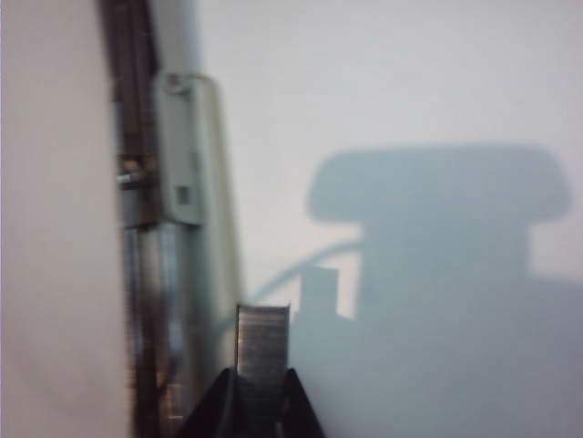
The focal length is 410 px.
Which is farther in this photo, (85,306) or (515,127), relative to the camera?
(85,306)

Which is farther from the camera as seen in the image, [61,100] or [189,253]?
[61,100]

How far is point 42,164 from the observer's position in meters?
0.181

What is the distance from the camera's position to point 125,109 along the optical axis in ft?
0.453

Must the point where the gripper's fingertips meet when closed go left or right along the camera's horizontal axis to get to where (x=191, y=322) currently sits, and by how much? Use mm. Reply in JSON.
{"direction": "left", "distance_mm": 27}

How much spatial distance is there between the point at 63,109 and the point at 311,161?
0.114 meters

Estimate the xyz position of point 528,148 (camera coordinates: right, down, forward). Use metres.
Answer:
(0.075, -0.022, 0.134)

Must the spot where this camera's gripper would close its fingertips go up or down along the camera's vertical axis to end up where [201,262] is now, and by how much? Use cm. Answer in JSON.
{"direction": "up", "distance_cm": 2.1}

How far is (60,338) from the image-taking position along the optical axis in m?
0.172

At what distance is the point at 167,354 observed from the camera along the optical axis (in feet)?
0.443

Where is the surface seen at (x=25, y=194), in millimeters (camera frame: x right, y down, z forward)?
(-119, -10, 182)

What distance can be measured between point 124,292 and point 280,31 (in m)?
0.118

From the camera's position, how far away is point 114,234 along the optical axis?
16.9 centimetres

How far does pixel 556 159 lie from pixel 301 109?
0.086m

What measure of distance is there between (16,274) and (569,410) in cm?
21.4

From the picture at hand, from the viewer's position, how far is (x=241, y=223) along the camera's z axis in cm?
15.6

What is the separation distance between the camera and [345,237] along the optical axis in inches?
5.75

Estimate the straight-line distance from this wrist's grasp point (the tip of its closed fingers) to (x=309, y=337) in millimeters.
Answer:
53

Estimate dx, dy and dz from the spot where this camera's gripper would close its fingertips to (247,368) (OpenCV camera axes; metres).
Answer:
(-0.003, -0.002, 0.001)

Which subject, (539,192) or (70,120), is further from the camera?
(70,120)

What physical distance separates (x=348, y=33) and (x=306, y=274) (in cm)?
8.9

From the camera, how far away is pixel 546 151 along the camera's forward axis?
133mm

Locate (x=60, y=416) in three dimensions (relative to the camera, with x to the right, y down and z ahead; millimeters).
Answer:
(-96, 81, 169)

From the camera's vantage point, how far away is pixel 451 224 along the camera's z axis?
13.8 cm

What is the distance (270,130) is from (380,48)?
0.161ft
